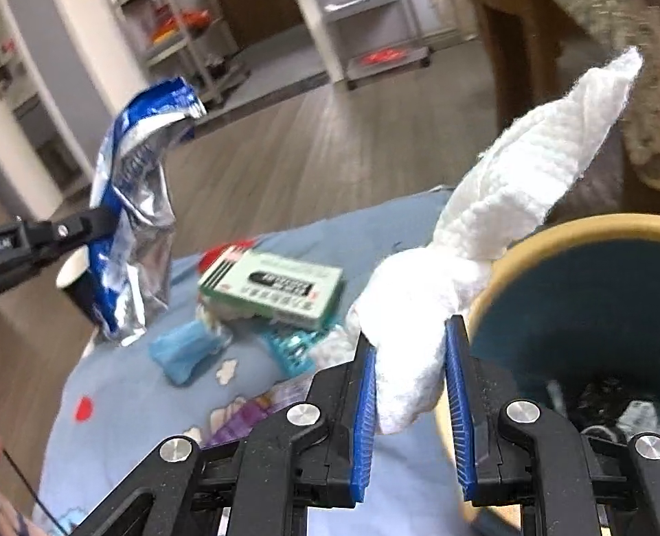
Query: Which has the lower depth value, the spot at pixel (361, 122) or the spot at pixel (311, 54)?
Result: The spot at pixel (361, 122).
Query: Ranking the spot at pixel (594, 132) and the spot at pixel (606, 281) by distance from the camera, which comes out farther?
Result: The spot at pixel (606, 281).
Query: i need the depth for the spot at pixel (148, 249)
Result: 22.4 cm.
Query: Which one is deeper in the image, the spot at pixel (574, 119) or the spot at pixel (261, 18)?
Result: The spot at pixel (261, 18).
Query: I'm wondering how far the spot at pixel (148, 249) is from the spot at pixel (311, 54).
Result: 241.8 cm.
